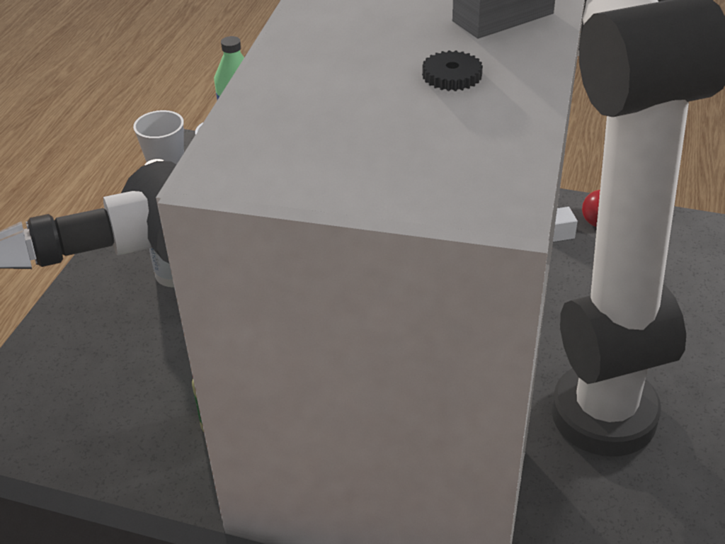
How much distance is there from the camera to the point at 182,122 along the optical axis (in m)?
1.584

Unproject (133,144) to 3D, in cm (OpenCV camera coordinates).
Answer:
(-66.0, -36.6, 286.8)

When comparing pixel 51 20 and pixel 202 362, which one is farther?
pixel 51 20

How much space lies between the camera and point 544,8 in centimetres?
73.8

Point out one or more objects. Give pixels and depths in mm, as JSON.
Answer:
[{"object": "cup", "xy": [160, 128], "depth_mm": 1625}, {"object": "cube", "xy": [565, 224], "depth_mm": 1462}]

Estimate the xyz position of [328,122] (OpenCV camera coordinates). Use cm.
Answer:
(-2.2, -9.6, 64.4)

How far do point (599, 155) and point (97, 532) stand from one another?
220.6 cm

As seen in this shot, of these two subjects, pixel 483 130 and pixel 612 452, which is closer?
pixel 483 130

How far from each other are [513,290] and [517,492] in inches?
24.65

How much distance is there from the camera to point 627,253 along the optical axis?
3.369ft

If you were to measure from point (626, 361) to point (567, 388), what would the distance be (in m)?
0.143

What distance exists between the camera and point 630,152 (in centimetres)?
96.2

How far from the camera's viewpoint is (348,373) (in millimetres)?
644

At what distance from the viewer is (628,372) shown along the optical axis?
1107mm

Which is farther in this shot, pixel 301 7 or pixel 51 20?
pixel 51 20

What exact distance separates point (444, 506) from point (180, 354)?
68.5 centimetres

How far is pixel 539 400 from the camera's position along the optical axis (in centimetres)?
125.2

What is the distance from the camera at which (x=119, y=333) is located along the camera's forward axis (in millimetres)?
1359
